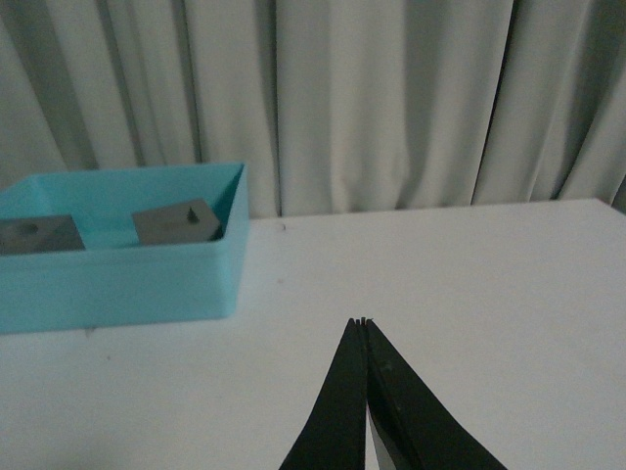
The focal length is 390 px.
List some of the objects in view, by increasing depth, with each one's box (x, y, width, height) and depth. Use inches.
1. dark gray block: [0, 215, 84, 40], 17.3 in
2. dark gray block: [132, 199, 90, 46], 18.9 in
3. gray curtain: [0, 0, 626, 216], 21.2 in

